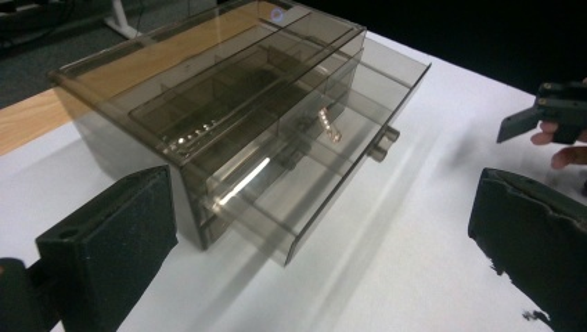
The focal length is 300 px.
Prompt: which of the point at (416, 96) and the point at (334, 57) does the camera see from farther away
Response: The point at (416, 96).

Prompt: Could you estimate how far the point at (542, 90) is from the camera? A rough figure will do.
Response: 0.29m.

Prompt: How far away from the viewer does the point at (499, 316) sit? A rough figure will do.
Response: 0.23m.

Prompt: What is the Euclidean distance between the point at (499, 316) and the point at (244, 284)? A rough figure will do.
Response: 0.20m.

